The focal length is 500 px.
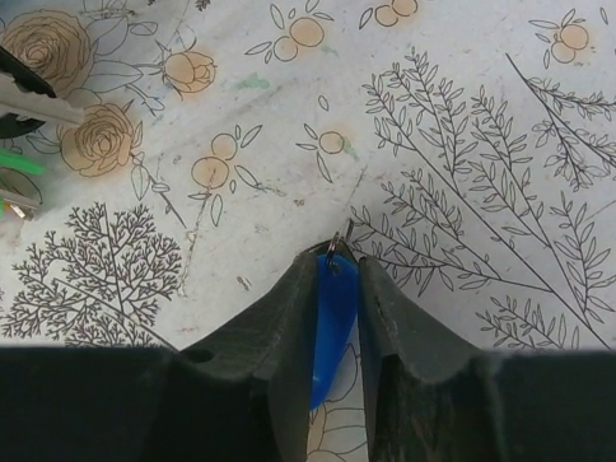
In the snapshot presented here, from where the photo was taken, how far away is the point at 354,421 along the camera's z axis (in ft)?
0.489

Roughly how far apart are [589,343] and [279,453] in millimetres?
119

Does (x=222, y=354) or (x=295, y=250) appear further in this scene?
(x=295, y=250)

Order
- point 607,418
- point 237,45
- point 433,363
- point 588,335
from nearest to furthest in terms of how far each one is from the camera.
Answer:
1. point 607,418
2. point 433,363
3. point 588,335
4. point 237,45

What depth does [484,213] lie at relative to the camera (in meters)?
0.156

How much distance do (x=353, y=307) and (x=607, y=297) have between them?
0.259ft

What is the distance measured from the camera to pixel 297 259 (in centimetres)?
15.9

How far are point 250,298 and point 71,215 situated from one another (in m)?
0.067

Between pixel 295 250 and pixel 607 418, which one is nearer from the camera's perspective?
pixel 607 418

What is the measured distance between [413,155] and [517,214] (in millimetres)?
38

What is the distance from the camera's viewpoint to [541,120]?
16.0 centimetres

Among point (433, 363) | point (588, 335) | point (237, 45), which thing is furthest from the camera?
point (237, 45)

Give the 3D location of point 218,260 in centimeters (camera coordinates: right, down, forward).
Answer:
(-2.8, 0.9, 16.2)

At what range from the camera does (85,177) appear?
0.562 feet

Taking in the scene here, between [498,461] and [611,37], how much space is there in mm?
182

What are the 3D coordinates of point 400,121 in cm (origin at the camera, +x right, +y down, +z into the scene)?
(3.1, -3.7, 16.5)

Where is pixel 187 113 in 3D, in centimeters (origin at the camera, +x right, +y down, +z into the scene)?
(-4.1, -4.0, 17.2)

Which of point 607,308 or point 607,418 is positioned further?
point 607,308

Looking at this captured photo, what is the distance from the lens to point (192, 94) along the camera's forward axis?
0.569 ft

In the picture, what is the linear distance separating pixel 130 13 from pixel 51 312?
0.108 metres

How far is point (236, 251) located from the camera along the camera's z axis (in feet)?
0.532

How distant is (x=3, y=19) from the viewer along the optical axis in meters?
0.186

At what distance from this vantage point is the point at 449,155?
16.1 centimetres
